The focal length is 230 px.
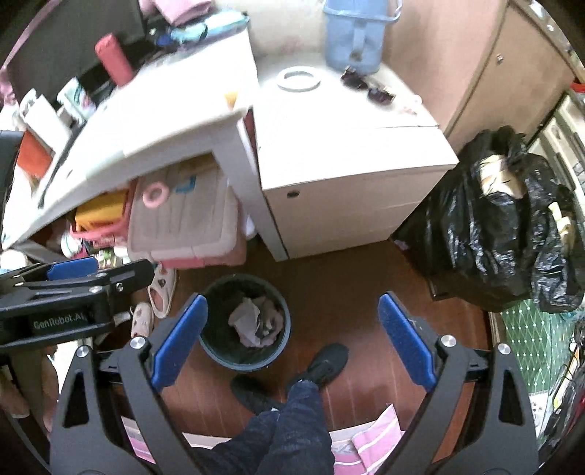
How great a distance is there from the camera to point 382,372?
72.0 cm

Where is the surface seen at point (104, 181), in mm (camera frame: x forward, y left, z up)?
(266, 309, 88)

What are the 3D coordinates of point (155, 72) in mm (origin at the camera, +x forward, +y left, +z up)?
(334, 307, 365)

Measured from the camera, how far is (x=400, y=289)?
83.4 centimetres

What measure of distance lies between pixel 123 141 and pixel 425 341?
376 mm

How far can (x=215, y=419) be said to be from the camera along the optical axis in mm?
679

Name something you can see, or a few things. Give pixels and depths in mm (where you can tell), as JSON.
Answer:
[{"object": "white desk", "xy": [154, 110], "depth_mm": 259}, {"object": "round dark green trash bin", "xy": [283, 336], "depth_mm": 539}, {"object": "pink striped bedcover", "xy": [369, 439]}, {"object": "pink storage box", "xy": [183, 223], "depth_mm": 414}, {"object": "white cabinet", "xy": [347, 154], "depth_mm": 373}]

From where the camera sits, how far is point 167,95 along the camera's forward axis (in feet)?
0.89

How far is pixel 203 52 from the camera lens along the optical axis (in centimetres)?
33.3

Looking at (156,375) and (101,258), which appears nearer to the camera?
(156,375)

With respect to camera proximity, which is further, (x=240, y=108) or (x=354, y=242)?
(x=354, y=242)

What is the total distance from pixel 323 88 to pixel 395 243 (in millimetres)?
700

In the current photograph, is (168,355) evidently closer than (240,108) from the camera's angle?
Yes

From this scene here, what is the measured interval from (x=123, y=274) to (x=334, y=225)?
1.810 ft

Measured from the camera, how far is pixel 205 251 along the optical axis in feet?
1.30

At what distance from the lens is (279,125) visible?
40.1 centimetres

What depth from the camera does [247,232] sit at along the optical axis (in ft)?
2.04

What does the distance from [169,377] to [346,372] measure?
86.0 cm
